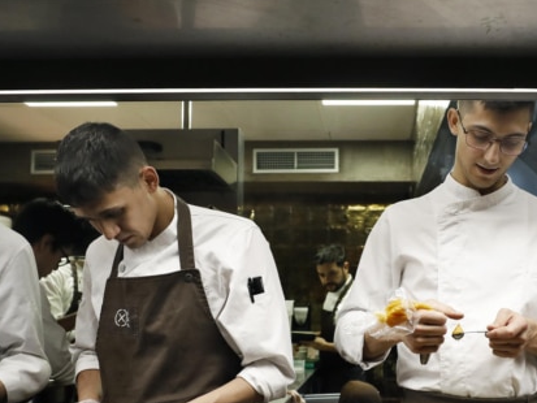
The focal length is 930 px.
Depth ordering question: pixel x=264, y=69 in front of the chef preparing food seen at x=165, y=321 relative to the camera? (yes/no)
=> yes
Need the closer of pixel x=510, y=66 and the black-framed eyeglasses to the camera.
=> I'd say pixel x=510, y=66.
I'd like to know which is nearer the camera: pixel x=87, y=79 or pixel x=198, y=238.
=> Pixel x=87, y=79 is closer to the camera.
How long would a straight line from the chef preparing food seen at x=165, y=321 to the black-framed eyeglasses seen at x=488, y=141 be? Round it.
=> That's roughly 0.8 m.
